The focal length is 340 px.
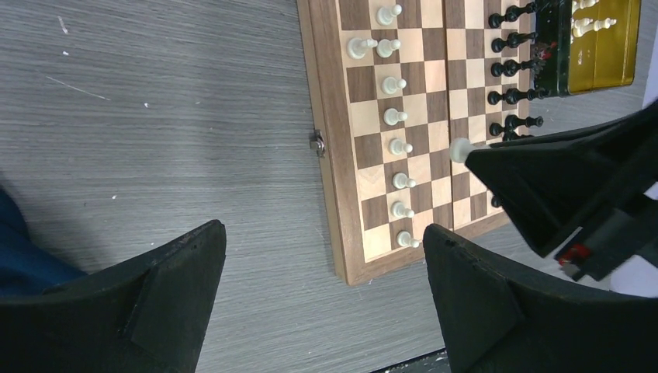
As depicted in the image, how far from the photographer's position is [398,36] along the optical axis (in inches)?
12.33

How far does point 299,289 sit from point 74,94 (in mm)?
245

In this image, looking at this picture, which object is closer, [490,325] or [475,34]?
[490,325]

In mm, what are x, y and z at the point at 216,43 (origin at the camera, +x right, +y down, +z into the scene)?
(-89, -116, 267)

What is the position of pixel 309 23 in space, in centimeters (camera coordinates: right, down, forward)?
(-1.6, -13.7, 27.8)

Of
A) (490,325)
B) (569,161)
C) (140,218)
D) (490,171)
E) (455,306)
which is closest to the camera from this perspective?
(490,325)

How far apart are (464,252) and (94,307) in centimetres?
9.8

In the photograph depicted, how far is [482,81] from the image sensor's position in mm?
375

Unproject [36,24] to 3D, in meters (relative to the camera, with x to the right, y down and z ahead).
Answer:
(-0.189, -0.106, 0.215)

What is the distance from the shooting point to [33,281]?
0.203 metres

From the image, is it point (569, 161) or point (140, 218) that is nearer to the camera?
point (569, 161)

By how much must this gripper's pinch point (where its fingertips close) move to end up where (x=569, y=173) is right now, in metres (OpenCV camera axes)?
(0.126, -0.025, 0.021)

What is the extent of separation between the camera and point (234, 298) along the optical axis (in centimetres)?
30.5

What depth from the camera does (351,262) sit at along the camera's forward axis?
329 millimetres

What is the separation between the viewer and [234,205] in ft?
0.959

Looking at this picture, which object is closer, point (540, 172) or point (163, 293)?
point (163, 293)

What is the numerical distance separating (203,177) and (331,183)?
0.367 ft

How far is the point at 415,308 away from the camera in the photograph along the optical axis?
0.415 meters

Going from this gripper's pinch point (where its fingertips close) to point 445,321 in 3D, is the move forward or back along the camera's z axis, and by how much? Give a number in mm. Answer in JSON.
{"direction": "back", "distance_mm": 29}

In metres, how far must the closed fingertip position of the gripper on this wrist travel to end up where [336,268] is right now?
0.207

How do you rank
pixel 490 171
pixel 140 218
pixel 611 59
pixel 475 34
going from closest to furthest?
pixel 490 171, pixel 140 218, pixel 475 34, pixel 611 59

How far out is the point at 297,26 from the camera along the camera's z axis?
11.60 inches

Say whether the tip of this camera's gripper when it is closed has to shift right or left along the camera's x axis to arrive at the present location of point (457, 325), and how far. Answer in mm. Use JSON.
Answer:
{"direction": "right", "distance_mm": 45}

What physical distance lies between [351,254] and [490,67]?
0.264 meters

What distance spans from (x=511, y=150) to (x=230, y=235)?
22.7 cm

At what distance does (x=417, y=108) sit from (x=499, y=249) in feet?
0.878

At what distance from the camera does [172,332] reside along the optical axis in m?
0.099
